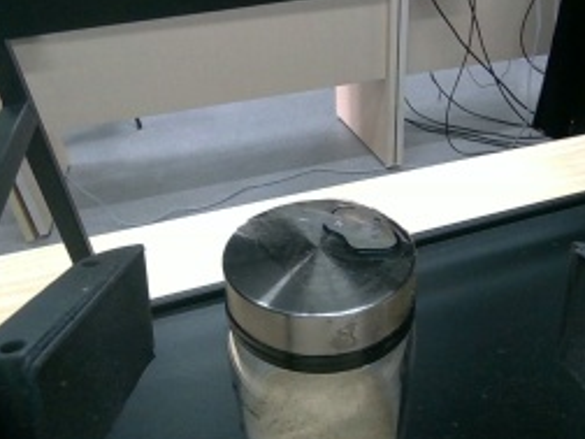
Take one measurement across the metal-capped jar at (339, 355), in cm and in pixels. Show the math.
Real size ≈ 5.1 cm
Edge pixels: (230, 355), (407, 355)
Apparent size = 407 - 230 = 177 px
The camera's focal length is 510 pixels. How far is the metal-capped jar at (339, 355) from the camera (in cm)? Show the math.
Depth = focal length × real size / apparent size = 510 × 5.1 / 177 = 14.7 cm
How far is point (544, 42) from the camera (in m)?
1.657
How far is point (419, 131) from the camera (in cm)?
205.9
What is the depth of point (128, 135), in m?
2.265
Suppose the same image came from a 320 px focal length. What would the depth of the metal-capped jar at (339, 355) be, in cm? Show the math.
Depth = focal length × real size / apparent size = 320 × 5.1 / 177 = 9.2 cm
